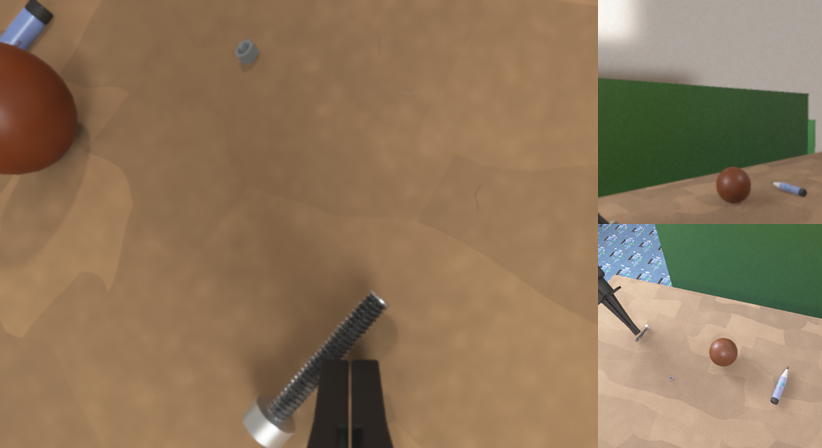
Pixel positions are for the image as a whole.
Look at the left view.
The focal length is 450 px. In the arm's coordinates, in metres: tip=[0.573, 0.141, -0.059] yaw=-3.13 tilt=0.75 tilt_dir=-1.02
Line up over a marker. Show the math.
Marker: at (27, 25)
Where the gripper would land if lowered straight down: (362, 378)
Offset right in the picture ≈ -0.261 m
Offset up in the picture ≈ 0.264 m
Picture right, in the arm's axes = (cos(yaw), sin(yaw)) = (cos(-3.13), sin(-3.13)) = (-1.000, -0.012)
Picture up, in the arm's axes = (-sin(yaw), cos(yaw)) = (0.012, -1.000)
Move = offset right * picture right + offset up * picture up = -0.261 * (-1.000, -0.012) + 0.264 * (0.012, -1.000) = (0.264, -0.261) m
Target = tip + move = (0.573, 0.141) + (0.264, -0.261) = (0.837, -0.120) m
Distance to move = sqrt(0.264^2 + (-0.261)^2) = 0.371 m
Already lined up (within 0.02 m)? 0.371 >= 0.02, so no
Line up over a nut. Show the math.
Nut: at (247, 51)
Where the gripper would land if lowered straight down: (362, 378)
Offset right in the picture ≈ -0.054 m
Offset up in the picture ≈ 0.150 m
Picture right, in the arm's axes = (cos(yaw), sin(yaw)) = (cos(-3.13), sin(-3.13)) = (-1.000, -0.012)
Picture up, in the arm's axes = (-sin(yaw), cos(yaw)) = (0.012, -1.000)
Move = offset right * picture right + offset up * picture up = -0.054 * (-1.000, -0.012) + 0.150 * (0.012, -1.000) = (0.056, -0.149) m
Target = tip + move = (0.573, 0.141) + (0.056, -0.149) = (0.629, -0.008) m
Distance to move = sqrt(0.056^2 + (-0.149)^2) = 0.159 m
Already lined up (within 0.02 m)? 0.159 >= 0.02, so no
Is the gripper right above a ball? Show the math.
Ball: at (33, 113)
Where the gripper would land if lowered straight down: (362, 378)
Offset right in the picture ≈ -0.159 m
Offset up in the picture ≈ 0.131 m
Picture right, in the arm's axes = (cos(yaw), sin(yaw)) = (cos(-3.13), sin(-3.13)) = (-1.000, -0.012)
Picture up, in the arm's axes = (-sin(yaw), cos(yaw)) = (0.012, -1.000)
Move = offset right * picture right + offset up * picture up = -0.159 * (-1.000, -0.012) + 0.131 * (0.012, -1.000) = (0.161, -0.129) m
Target = tip + move = (0.573, 0.141) + (0.161, -0.129) = (0.734, 0.012) m
Distance to move = sqrt(0.161^2 + (-0.129)^2) = 0.206 m
Lined up (within 0.02 m)? 0.206 >= 0.02, so no
